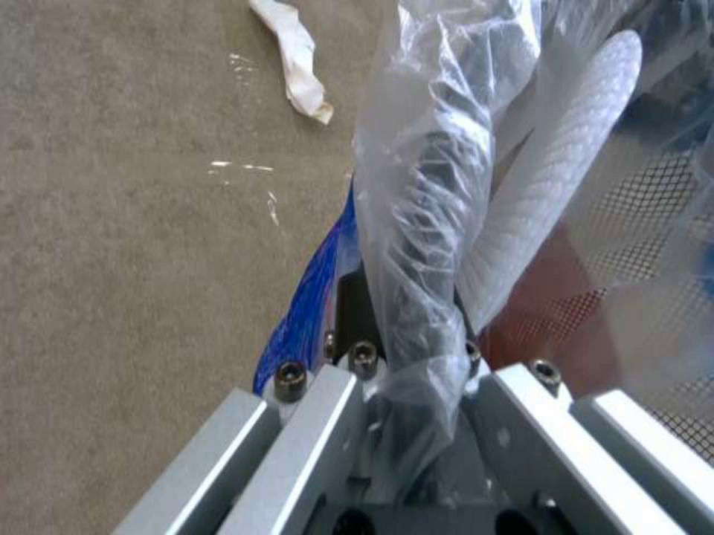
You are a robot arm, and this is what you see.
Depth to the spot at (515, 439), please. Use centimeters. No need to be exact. approx. 8 cm
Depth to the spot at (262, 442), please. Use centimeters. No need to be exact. approx. 8 cm
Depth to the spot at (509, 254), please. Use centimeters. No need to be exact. approx. 13 cm
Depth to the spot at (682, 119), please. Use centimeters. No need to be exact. approx. 15 cm
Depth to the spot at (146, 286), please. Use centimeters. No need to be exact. approx. 41 cm
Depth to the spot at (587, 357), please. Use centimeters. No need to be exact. approx. 22 cm
